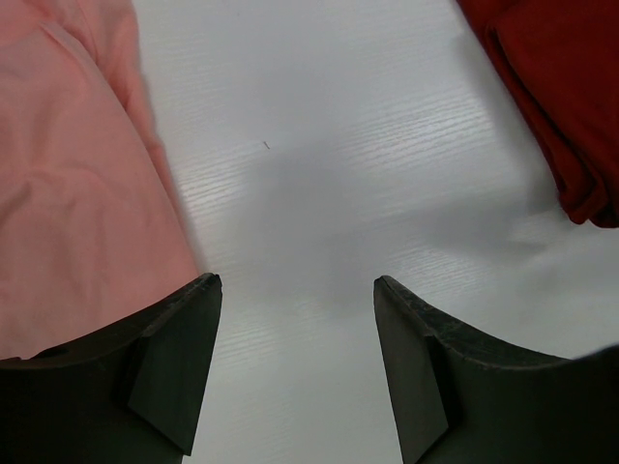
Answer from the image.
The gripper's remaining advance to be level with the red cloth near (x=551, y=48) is 19.5 centimetres.
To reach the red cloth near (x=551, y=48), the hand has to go right.
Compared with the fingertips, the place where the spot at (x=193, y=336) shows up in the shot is lower.
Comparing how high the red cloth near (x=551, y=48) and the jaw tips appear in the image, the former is higher.
